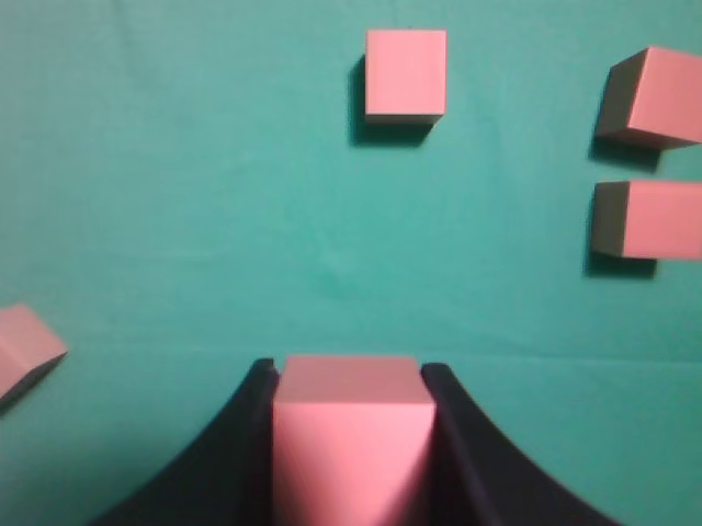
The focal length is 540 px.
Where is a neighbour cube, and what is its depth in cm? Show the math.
Pixel: (652, 104)
Edges: (646, 146), (664, 49)
Size in pixels = √((664 - 646)² + (146 - 49)²) = 99 px
True size ≈ 4.0 cm
Depth = focal length · true size / size in pixels = 540 · 4.0 / 99 = 21.8 cm
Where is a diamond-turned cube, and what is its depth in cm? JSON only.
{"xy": [30, 350], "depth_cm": 22.6}
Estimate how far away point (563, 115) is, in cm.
24.0
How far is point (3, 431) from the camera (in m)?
0.252
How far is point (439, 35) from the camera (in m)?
0.212
